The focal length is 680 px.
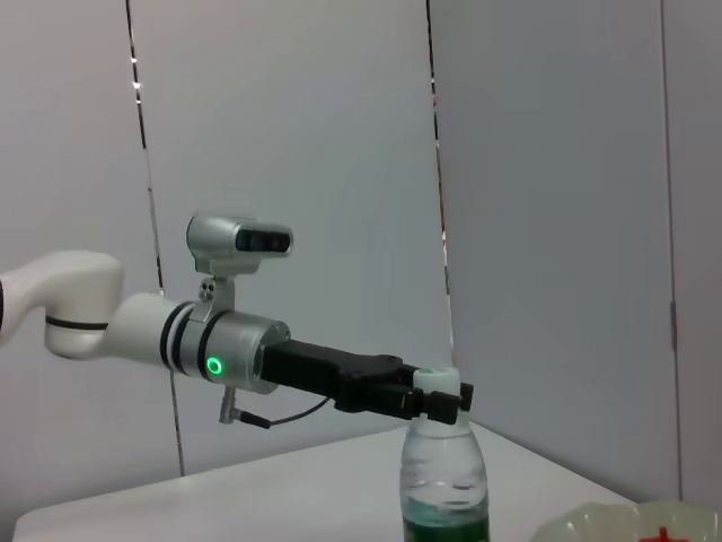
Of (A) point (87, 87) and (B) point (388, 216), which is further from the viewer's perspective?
(B) point (388, 216)

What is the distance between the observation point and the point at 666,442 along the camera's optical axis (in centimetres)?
67.4

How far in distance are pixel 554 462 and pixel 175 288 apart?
0.52m

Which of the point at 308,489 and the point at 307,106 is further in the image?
the point at 307,106

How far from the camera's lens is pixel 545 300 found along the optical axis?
2.684 feet

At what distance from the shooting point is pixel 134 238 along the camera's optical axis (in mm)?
866

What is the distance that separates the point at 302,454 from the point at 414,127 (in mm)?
486

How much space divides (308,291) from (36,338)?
13.43 inches

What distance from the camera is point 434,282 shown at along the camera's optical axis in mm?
1013

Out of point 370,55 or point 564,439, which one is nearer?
point 564,439

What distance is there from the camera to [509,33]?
2.702 ft

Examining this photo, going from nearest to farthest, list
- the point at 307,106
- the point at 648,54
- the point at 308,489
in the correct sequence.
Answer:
the point at 648,54, the point at 308,489, the point at 307,106

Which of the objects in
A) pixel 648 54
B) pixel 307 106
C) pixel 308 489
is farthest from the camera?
pixel 307 106

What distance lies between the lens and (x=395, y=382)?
490mm

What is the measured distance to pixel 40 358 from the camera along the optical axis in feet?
2.75

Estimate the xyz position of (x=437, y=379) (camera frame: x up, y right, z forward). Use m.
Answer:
(-0.074, 0.048, 0.474)

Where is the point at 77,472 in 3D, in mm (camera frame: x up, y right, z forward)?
(-249, -363, 860)

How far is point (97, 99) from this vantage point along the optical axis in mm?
838

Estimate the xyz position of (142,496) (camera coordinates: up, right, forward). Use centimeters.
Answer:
(-27.0, -27.3, 83.2)

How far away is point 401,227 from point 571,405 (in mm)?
347

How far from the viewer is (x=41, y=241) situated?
829 millimetres

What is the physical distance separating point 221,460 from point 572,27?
684 mm

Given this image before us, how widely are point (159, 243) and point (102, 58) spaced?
0.23 m
